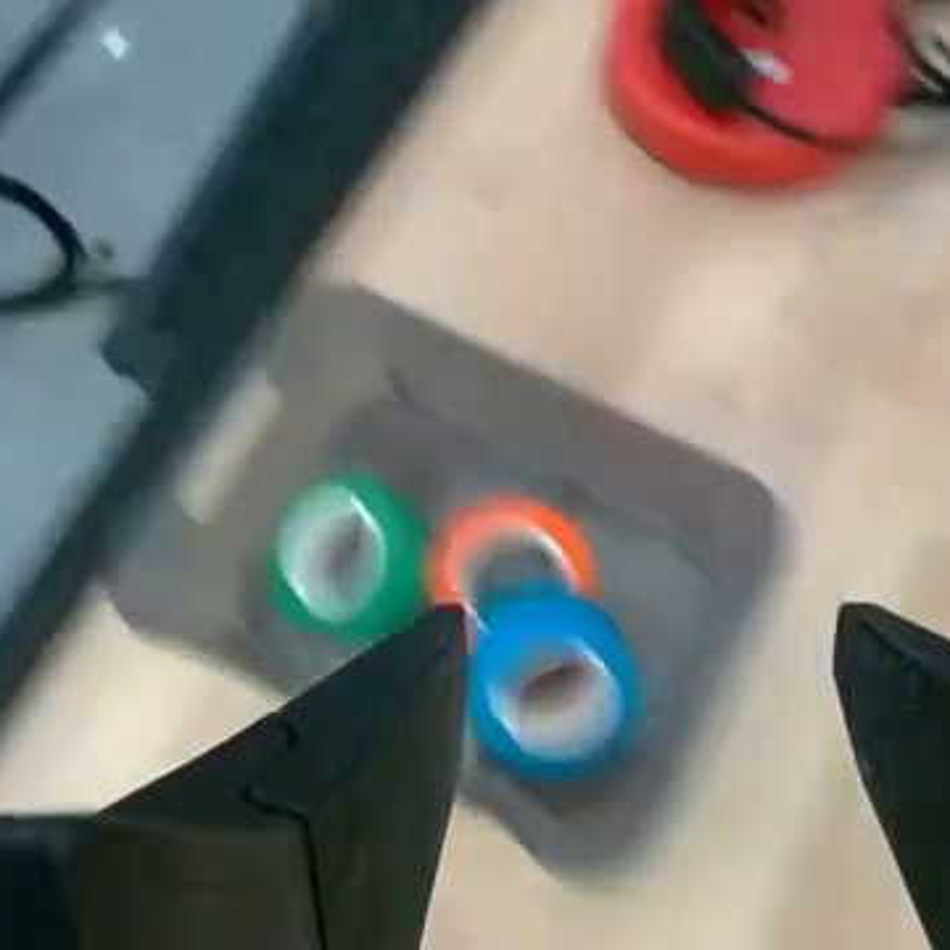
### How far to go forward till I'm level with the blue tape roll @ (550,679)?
6 inches.

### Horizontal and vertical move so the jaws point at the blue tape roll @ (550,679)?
1 inch to the left, 4 inches down.

